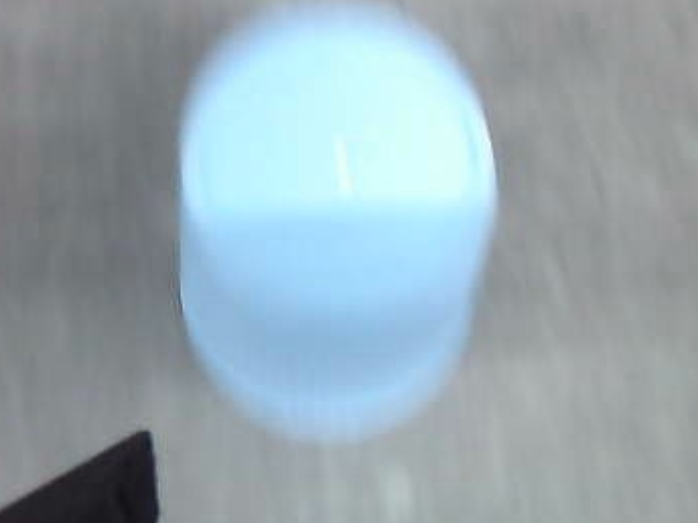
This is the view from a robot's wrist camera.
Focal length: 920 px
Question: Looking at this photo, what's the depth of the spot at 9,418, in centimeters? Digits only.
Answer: 27.1

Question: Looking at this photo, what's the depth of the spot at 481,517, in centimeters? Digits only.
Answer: 26.7

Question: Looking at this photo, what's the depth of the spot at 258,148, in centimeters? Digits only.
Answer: 17.4

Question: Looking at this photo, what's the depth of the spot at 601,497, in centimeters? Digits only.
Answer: 26.9

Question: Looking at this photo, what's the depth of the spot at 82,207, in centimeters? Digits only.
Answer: 28.3

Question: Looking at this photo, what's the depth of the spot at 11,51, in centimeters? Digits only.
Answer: 29.2

